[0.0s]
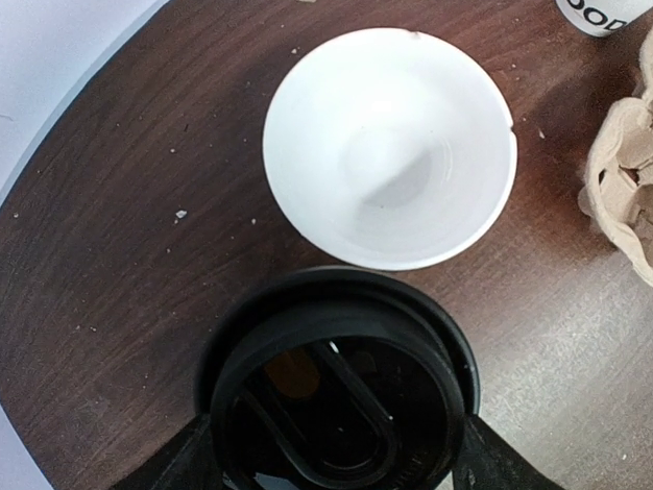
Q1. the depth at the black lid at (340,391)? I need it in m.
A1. 0.092 m

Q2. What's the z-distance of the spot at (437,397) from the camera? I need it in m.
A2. 0.087 m

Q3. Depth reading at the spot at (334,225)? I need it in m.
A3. 0.169 m

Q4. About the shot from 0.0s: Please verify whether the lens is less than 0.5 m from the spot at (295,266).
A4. Yep

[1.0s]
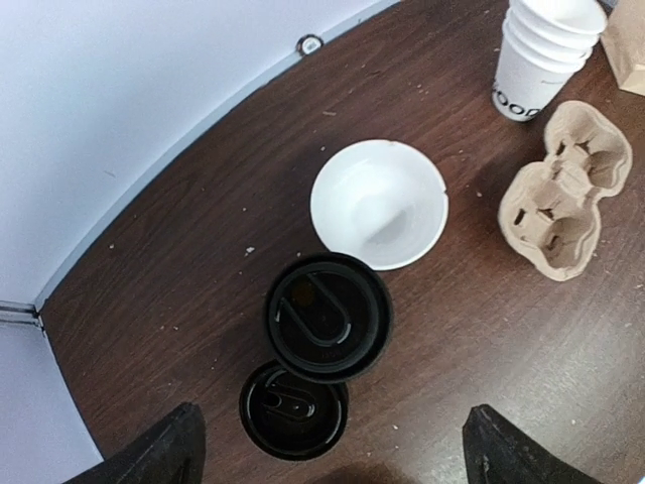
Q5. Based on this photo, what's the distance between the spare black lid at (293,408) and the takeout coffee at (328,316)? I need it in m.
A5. 0.113 m

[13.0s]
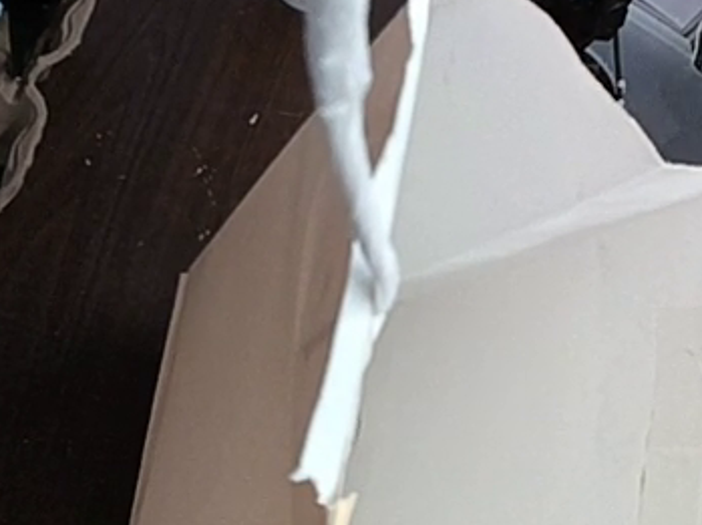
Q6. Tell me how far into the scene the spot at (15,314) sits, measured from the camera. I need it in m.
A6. 0.361 m

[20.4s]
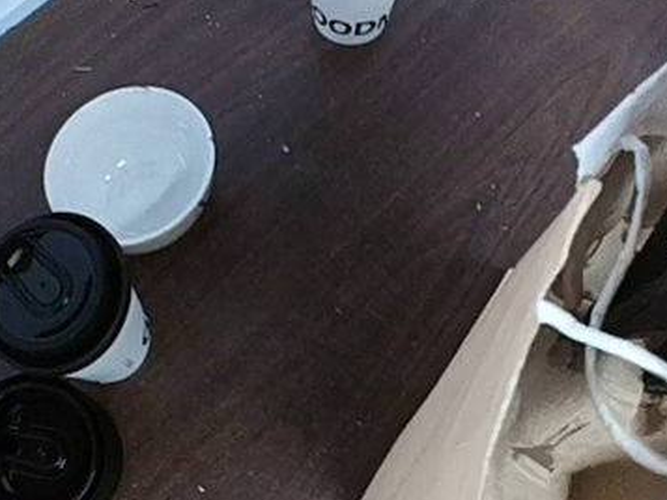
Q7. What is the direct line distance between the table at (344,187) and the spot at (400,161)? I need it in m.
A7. 0.049 m

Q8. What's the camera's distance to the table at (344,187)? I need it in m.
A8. 0.462 m

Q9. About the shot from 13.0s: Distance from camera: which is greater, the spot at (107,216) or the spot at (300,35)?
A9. The spot at (300,35)

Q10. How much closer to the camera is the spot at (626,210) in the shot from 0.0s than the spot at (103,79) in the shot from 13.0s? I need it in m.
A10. 0.261 m

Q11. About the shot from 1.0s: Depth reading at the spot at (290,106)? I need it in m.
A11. 0.391 m

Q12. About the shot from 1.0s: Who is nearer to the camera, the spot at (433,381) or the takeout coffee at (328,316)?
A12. The takeout coffee at (328,316)

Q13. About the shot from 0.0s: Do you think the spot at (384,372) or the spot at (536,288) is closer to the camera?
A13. The spot at (384,372)

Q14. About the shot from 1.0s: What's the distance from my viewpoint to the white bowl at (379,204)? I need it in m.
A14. 0.330 m

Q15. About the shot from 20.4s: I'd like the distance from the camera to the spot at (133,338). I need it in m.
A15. 0.359 m

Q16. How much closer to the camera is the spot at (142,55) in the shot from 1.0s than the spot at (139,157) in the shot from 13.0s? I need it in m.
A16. 0.140 m

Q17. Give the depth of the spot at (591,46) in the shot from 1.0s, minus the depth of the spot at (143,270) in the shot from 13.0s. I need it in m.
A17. -0.206 m

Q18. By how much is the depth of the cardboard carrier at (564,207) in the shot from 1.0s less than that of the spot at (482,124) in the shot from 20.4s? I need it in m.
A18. 0.199 m

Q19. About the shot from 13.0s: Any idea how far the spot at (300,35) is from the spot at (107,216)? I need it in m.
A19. 0.227 m

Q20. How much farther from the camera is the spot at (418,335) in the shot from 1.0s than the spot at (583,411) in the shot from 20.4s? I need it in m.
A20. 0.094 m

